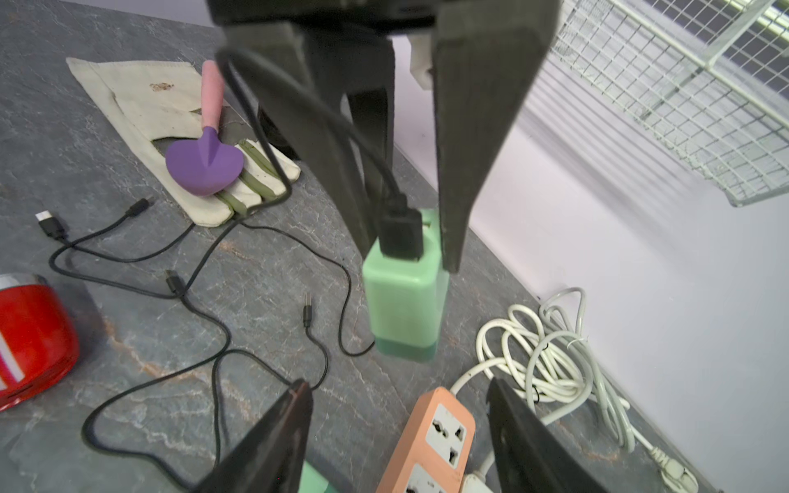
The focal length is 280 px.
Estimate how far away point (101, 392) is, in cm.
18.1
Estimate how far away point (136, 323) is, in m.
0.21
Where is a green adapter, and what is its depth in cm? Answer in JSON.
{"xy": [407, 286], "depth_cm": 8.6}
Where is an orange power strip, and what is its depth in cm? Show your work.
Location: (425, 468)
Edges: (401, 436), (465, 465)
Size in the image = √((465 − 401)² + (465 − 436)²) = 70 px
Physical size ≈ 5.7 cm
Depth = focal length × physical size / size in the image = 280 × 5.7 / 70 = 22.8 cm
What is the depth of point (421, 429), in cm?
23.1
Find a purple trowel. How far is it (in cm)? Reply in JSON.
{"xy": [204, 163], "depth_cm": 30.3}
